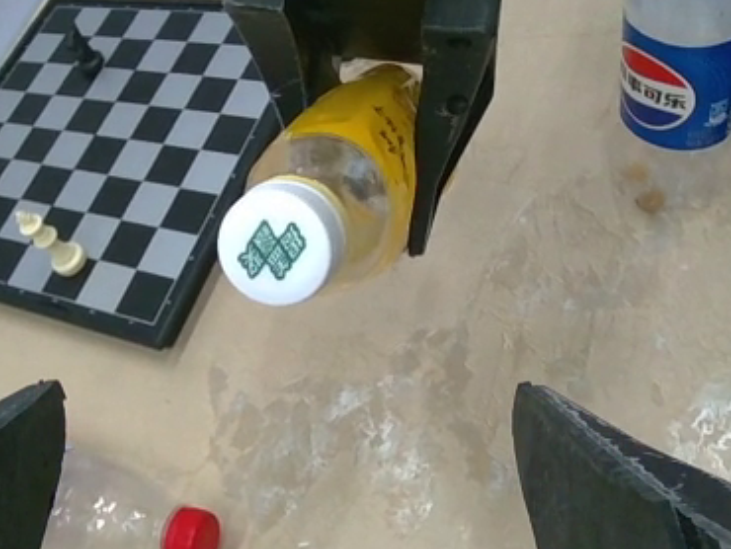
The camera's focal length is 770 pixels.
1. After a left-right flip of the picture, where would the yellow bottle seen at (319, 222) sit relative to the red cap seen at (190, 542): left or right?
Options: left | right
left
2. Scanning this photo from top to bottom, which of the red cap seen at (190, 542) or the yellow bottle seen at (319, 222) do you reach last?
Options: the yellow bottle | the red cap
the red cap
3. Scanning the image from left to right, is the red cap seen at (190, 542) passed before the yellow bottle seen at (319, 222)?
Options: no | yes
yes
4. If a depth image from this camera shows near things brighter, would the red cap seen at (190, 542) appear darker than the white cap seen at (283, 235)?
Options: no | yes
yes
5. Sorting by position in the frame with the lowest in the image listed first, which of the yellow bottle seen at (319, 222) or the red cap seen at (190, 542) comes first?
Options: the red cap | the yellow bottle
the red cap
